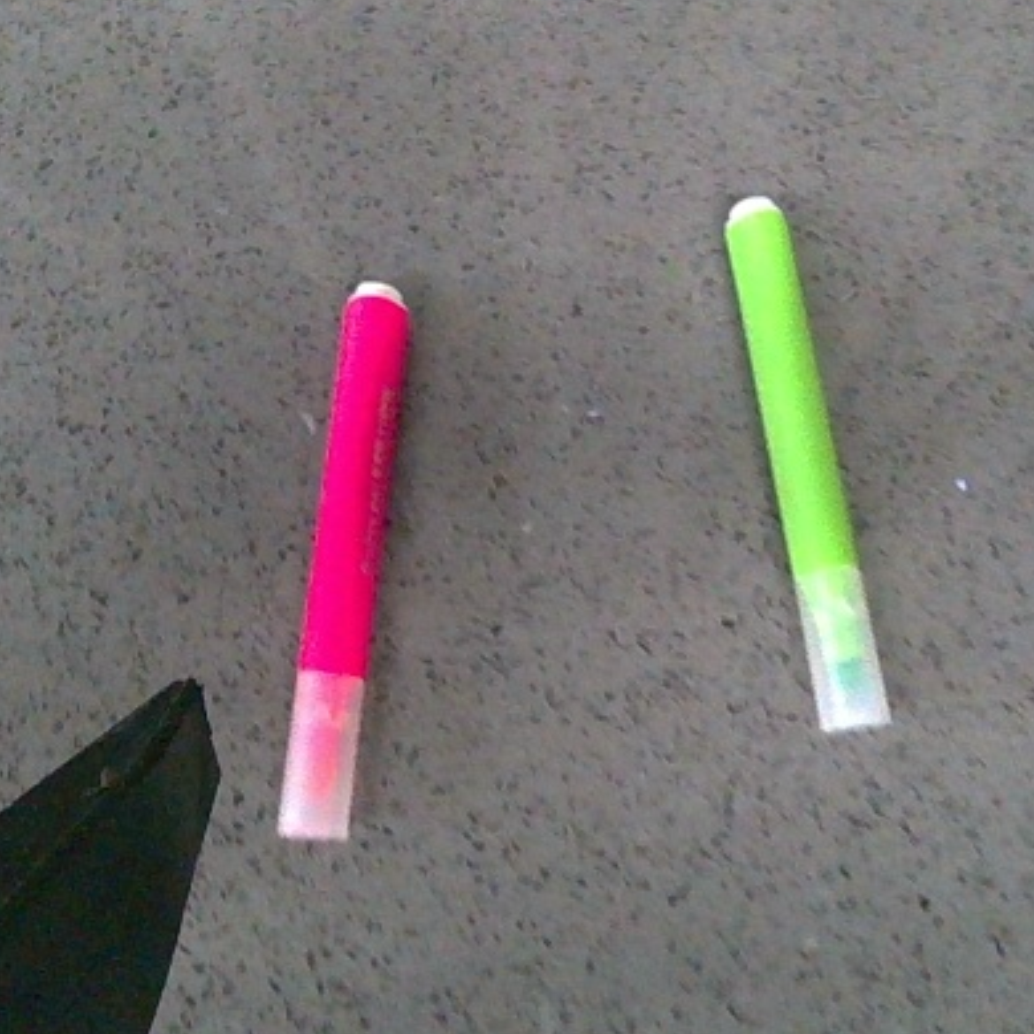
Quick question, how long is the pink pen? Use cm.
13.0 cm.

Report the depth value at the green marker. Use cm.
23.0 cm.

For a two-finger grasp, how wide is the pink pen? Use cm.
1.4 cm.

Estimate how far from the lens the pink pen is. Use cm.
25.7 cm.

